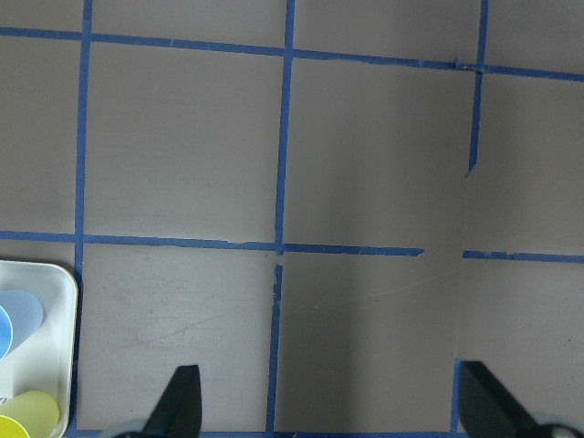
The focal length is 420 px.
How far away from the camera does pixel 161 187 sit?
20.26 inches

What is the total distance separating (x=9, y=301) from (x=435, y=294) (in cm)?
49.5

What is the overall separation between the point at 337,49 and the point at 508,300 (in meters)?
0.392

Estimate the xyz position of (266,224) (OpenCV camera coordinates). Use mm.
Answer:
(-34, 5, 526)

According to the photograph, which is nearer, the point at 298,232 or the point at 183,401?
the point at 183,401

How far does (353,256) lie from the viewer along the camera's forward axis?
53.6 centimetres

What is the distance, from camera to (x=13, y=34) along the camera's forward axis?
494 mm

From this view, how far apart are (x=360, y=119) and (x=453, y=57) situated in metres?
0.144

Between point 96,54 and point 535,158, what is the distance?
0.564m

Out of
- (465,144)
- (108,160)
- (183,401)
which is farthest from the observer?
(465,144)

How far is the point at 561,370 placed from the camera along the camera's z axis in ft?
1.852

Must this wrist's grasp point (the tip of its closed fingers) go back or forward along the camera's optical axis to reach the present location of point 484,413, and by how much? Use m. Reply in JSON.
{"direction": "back", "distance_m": 0.035}

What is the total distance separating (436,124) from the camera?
1.768 feet

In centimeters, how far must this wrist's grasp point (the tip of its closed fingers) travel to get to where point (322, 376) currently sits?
40.4

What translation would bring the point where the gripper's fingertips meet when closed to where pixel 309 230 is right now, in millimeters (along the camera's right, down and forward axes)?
(7, -45, 370)

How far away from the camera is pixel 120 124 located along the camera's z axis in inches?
20.00

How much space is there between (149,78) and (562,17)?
533mm

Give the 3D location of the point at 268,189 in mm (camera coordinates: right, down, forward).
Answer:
(-32, -39, 525)

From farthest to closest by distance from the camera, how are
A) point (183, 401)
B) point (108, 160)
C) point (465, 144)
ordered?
point (465, 144) > point (108, 160) > point (183, 401)

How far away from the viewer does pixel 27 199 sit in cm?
50.2

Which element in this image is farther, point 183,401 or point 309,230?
point 309,230

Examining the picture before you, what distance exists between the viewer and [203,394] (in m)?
0.527

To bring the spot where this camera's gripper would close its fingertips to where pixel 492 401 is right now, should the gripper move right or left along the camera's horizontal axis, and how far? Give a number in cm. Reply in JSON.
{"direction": "right", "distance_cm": 4.4}

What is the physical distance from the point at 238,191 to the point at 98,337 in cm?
24.6

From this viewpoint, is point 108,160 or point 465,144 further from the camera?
point 465,144

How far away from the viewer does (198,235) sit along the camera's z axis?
20.47 inches

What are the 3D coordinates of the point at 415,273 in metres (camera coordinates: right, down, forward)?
(0.155, 0.067, 0.543)
